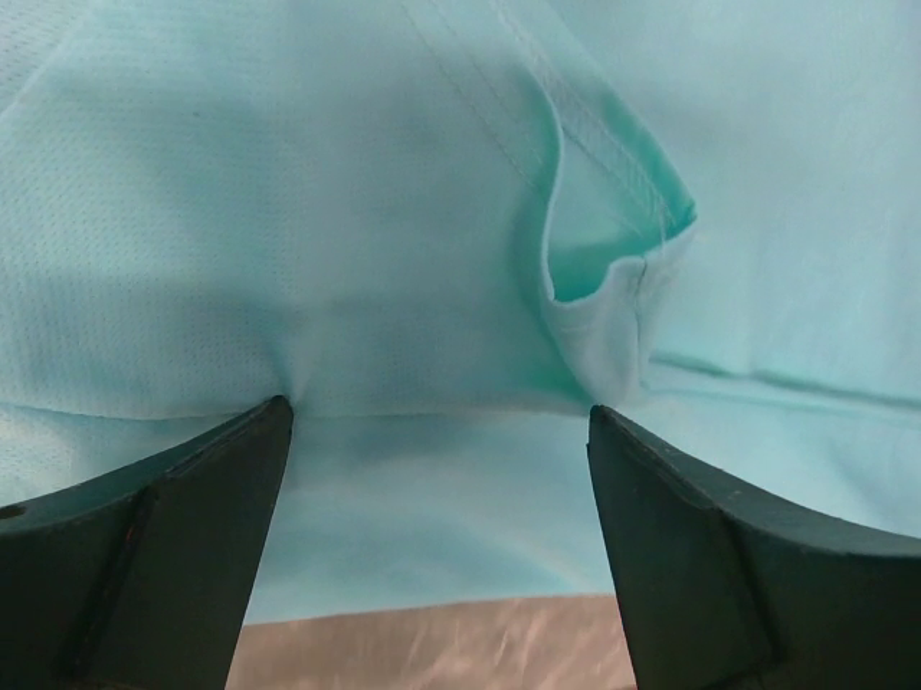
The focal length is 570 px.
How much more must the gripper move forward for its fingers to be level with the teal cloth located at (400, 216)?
0.035 m.
